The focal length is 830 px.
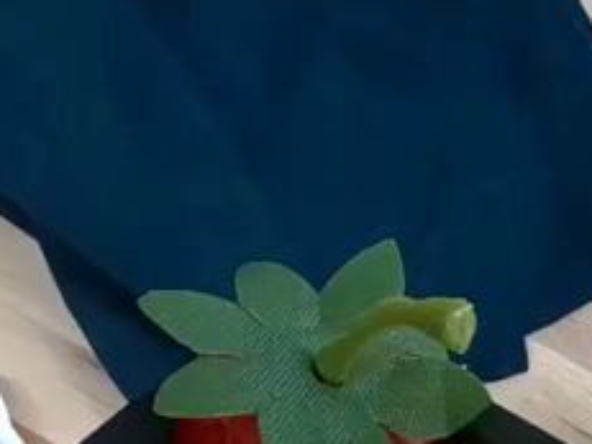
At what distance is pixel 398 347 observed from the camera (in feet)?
0.299

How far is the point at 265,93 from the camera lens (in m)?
0.280

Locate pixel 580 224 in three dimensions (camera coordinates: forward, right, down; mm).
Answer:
(286, 95, 1)

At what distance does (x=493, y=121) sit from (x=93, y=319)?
154 mm

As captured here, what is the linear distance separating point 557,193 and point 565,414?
0.081 m

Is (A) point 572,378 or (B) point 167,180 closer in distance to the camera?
(B) point 167,180

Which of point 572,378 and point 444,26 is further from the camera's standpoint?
point 572,378

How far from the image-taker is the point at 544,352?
0.981ft

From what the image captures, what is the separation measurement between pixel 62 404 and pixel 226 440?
0.250 metres

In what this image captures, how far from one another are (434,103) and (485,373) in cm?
9.6

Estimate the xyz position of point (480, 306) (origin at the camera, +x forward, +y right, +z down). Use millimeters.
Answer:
(289, 63, 29)

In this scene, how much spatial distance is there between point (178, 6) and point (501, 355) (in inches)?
6.44

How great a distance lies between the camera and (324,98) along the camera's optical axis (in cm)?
28.0

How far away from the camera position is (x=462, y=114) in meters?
0.282

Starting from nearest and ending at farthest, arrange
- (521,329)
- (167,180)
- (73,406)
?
(167,180)
(521,329)
(73,406)

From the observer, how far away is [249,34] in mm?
280

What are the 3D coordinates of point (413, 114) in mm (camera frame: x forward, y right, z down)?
(281, 38, -35)

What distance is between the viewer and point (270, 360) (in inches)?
3.72

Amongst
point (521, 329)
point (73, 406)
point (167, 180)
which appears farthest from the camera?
point (73, 406)

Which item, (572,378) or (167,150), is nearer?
(167,150)

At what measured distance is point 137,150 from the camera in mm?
271

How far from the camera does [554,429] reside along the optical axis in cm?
30.4
